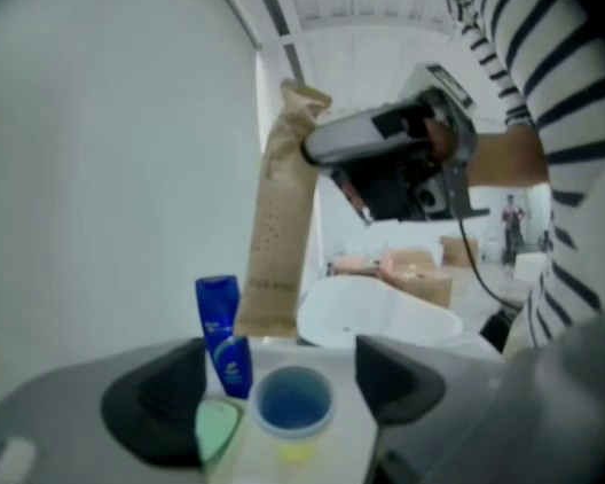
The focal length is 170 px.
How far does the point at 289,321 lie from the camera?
12.7 centimetres

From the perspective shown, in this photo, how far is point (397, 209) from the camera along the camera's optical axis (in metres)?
0.164

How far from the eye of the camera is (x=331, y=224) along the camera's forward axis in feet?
13.093

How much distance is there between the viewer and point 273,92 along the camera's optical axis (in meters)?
0.930

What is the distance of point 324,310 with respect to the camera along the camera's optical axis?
1.212 metres

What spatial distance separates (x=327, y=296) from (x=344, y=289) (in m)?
0.148

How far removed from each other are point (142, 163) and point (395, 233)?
14.170 feet

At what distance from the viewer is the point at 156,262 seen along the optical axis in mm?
283

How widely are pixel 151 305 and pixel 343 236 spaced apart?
392.9 cm

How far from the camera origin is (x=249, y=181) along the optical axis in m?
0.787

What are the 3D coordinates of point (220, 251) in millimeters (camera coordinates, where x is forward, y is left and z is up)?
(530, 271, -31)

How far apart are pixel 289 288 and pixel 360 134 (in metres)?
0.133

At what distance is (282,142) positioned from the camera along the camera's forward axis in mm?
130

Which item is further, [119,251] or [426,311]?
[426,311]

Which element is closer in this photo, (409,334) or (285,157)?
(285,157)

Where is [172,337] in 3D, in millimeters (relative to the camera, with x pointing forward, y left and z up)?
(291, 291, -218)

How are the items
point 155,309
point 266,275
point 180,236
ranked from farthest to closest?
point 180,236 > point 155,309 > point 266,275

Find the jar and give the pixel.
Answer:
(292, 403)
